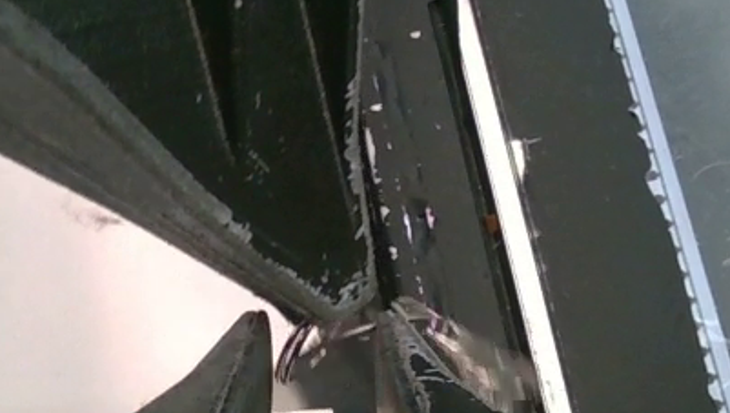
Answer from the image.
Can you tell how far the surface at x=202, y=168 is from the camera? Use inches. Close to 4.0in.
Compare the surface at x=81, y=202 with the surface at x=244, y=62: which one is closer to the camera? It looks like the surface at x=244, y=62 is nearer.
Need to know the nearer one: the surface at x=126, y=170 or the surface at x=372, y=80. The surface at x=126, y=170, by the look of it.
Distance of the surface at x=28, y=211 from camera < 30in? Yes
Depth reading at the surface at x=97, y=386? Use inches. Roughly 12.3in from the viewpoint.
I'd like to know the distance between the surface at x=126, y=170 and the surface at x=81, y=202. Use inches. About 10.0in apart.
